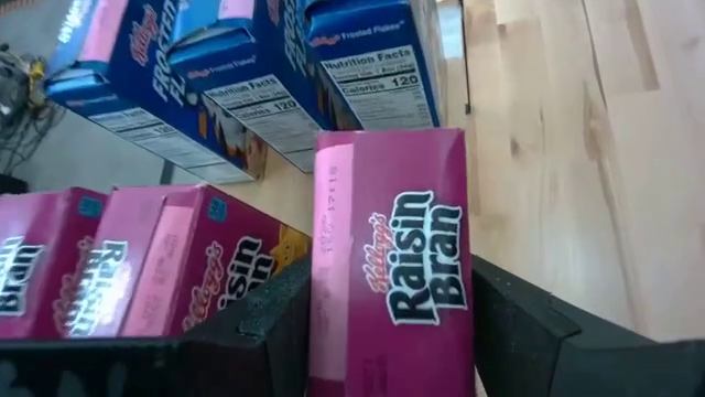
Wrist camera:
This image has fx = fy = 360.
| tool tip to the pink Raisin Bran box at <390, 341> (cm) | 3.4 |
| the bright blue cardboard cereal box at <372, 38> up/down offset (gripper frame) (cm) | up 6.7 |
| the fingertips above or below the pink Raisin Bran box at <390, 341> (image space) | above |
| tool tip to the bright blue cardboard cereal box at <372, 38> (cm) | 7.8 |
